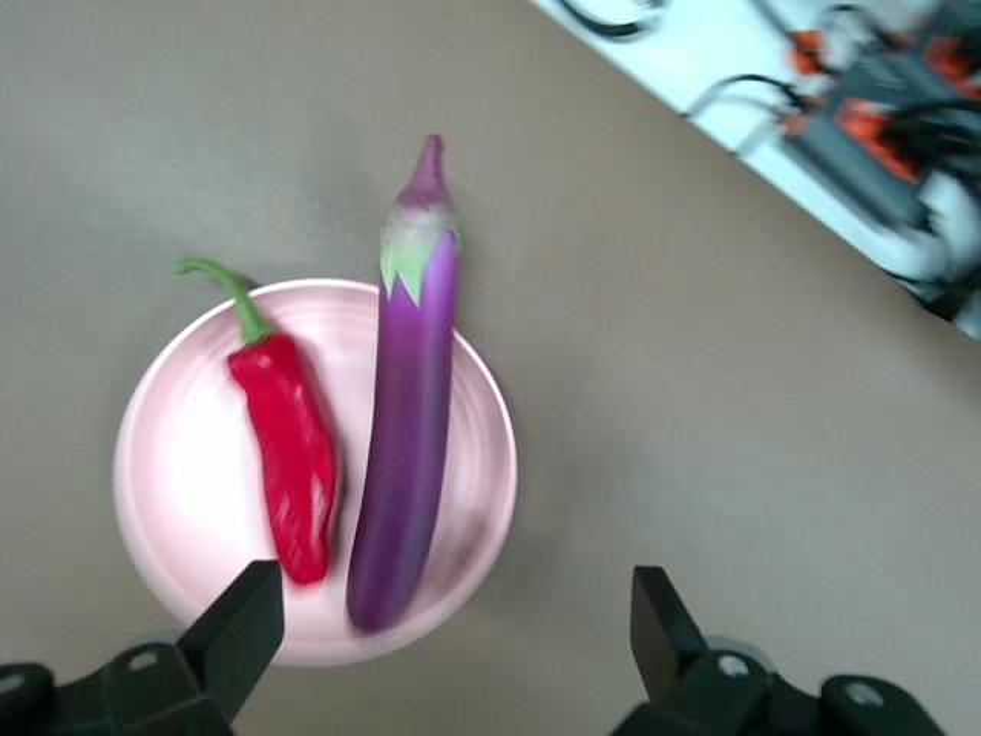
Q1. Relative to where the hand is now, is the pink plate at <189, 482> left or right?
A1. left

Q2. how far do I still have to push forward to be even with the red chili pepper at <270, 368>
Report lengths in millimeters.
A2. roughly 123 millimeters

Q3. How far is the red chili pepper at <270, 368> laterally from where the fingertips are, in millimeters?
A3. left by 97 millimeters

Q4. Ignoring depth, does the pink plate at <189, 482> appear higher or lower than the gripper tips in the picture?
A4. higher

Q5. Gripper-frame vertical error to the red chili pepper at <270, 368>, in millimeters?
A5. up by 54 millimeters

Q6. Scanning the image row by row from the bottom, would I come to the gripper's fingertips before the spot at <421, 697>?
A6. no

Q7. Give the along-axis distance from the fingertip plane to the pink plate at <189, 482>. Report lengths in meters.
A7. roughly 0.146 meters

